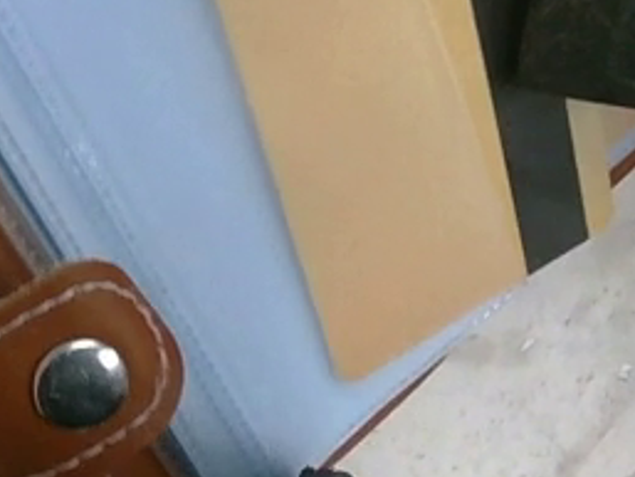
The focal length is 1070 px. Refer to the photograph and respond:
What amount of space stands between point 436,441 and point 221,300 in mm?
65

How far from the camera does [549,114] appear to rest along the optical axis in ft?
0.53

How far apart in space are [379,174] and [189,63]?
0.104 ft

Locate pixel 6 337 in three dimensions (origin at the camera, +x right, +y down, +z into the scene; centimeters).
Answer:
(-3.1, 1.0, 10.5)

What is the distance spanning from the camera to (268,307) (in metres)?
0.14

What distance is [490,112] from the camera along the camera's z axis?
0.15m

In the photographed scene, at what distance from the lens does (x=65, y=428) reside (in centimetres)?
10.9

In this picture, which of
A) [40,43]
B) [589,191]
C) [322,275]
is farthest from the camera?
[589,191]

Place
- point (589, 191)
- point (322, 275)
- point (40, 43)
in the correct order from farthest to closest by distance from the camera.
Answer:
1. point (589, 191)
2. point (322, 275)
3. point (40, 43)

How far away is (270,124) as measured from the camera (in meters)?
0.14

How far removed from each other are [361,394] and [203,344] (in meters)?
0.03

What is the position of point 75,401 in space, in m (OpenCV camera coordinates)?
(-0.025, 0.017, 0.108)

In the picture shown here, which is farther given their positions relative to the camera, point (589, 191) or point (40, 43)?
point (589, 191)

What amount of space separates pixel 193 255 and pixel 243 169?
1.2 cm

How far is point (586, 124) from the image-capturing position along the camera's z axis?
0.17 meters

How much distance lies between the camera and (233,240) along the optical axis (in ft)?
0.45

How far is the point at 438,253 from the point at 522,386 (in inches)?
2.03

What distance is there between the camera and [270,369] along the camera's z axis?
14.2cm

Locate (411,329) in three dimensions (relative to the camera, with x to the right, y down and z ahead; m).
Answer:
(0.013, 0.013, 0.154)

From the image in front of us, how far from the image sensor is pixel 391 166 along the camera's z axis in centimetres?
14.6

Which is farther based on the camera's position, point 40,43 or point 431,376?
point 431,376

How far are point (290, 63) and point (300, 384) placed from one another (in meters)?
0.04
